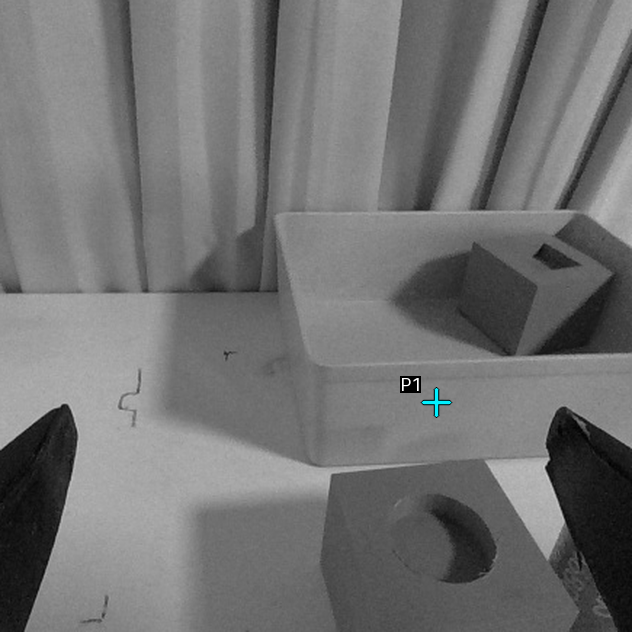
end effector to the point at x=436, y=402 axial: 22.1 cm
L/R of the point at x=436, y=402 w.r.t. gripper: right
